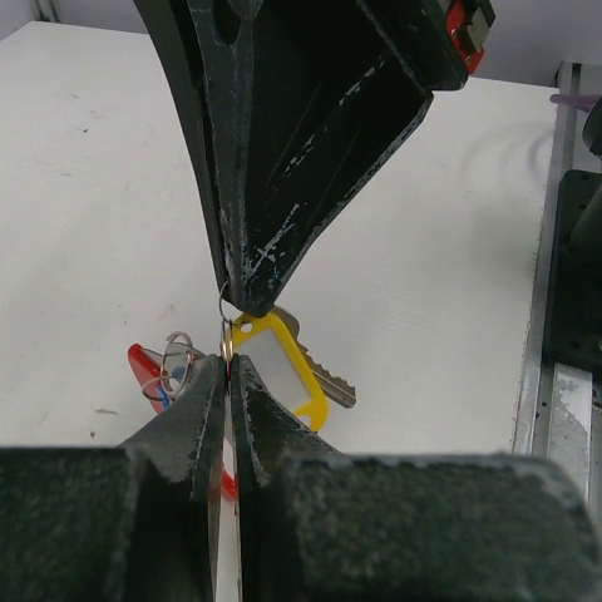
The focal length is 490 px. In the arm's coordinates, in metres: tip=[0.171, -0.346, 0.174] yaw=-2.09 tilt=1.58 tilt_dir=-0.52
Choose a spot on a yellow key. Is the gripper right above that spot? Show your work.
Yellow key: at (315, 408)
Where the gripper would land: (253, 523)
Offset right in the picture: about 0.040 m
Offset up in the picture: about 0.068 m
Picture right, in the arm's axes = (cos(yaw), sin(yaw)) = (cos(-2.09), sin(-2.09)) = (-0.496, -0.868)
Picture up, in the arm's axes = (-sin(yaw), cos(yaw)) = (0.868, -0.496)
Move = offset right * picture right + offset up * picture up = 0.040 * (-0.496, -0.868) + 0.068 * (0.868, -0.496) = (0.039, -0.068) m
Goal = tip + move = (0.171, -0.346) + (0.039, -0.068) = (0.210, -0.414) m
Distance to move = sqrt(0.039^2 + (-0.068)^2) = 0.078 m
Lined up (within 0.02 m)? 0.078 >= 0.02, so no
